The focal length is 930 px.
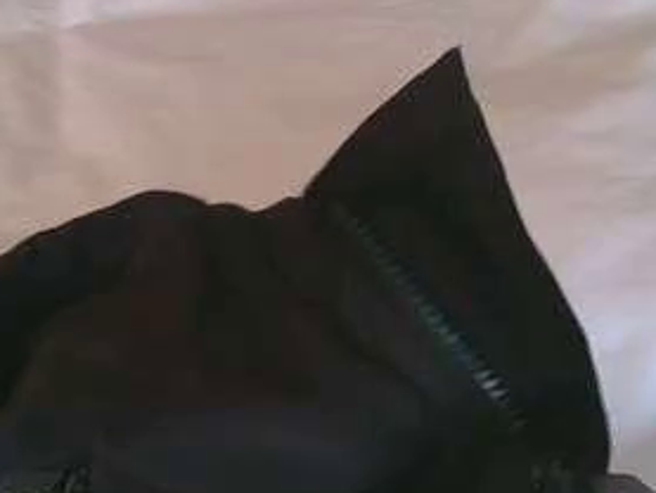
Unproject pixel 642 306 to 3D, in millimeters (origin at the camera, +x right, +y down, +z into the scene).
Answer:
(116, 23, 351)

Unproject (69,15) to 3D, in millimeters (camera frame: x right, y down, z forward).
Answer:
(-217, -194, 770)

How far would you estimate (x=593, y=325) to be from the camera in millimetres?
348

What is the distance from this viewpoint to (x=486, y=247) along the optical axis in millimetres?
238

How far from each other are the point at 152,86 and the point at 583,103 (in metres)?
0.28

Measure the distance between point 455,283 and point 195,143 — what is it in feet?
1.01

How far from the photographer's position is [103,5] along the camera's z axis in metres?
0.77

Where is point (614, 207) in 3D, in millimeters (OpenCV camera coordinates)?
(120, -16, 398)

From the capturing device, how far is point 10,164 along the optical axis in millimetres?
540

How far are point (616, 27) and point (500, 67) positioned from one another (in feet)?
0.23

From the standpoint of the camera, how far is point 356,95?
0.53 m

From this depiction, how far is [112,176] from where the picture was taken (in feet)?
1.67

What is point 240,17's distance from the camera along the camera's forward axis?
2.246ft

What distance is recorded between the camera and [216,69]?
1.984ft

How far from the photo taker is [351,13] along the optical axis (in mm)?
658
